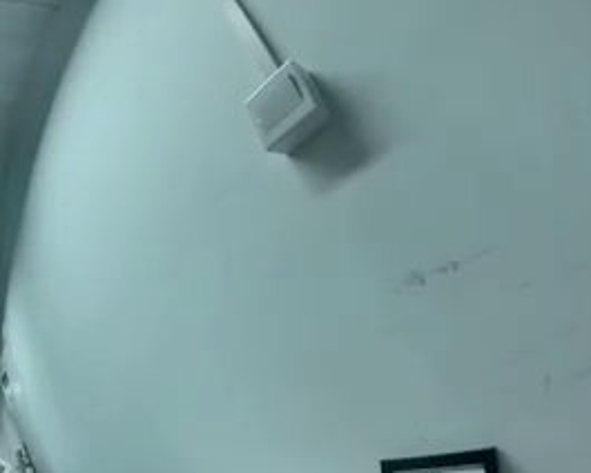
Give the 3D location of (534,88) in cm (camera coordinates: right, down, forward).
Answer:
(23.1, -15.9, 30.7)

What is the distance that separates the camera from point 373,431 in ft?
1.280

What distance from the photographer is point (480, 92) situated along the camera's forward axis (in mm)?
339

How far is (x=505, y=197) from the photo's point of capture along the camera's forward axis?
1.061ft

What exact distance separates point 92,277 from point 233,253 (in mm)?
618

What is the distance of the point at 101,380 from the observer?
37.03 inches

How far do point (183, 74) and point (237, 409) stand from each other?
629mm

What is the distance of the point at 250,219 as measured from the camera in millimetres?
524

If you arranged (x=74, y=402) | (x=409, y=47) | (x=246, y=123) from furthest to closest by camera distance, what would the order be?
1. (x=74, y=402)
2. (x=246, y=123)
3. (x=409, y=47)

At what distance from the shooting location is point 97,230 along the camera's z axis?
87.0cm

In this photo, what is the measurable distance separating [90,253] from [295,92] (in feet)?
2.624

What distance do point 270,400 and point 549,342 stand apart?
0.406m

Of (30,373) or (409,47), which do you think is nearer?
(409,47)

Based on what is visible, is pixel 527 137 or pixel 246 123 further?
pixel 246 123

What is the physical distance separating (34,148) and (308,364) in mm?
1482

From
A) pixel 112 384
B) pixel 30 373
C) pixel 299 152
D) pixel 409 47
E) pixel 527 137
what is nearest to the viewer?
pixel 527 137

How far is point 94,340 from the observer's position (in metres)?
0.940

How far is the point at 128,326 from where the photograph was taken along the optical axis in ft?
2.585

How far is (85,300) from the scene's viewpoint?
3.132ft

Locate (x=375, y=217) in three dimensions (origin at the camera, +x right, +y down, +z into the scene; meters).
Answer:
(0.094, -0.024, 0.407)

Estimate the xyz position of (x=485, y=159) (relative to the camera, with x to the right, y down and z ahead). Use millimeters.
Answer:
(190, -86, 336)

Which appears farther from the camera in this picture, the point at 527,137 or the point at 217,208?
the point at 217,208

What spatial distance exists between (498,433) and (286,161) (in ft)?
1.417
